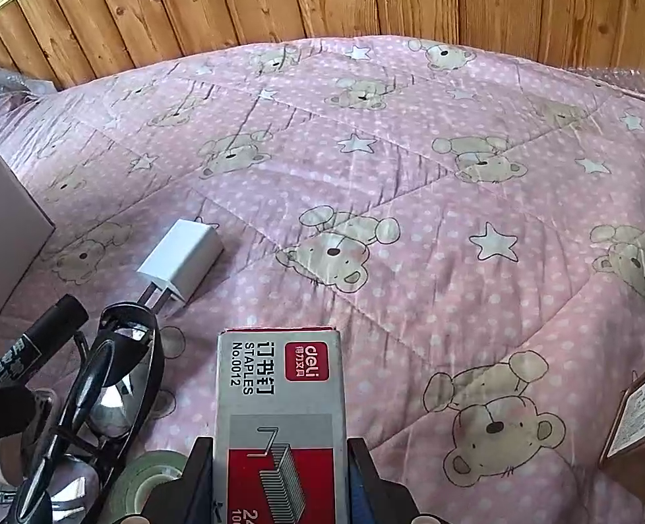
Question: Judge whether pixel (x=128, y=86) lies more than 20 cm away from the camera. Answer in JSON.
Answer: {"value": true}

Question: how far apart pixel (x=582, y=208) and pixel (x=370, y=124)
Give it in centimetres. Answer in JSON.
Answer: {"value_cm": 16.6}

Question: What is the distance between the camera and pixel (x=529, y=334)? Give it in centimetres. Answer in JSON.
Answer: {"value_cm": 17.5}

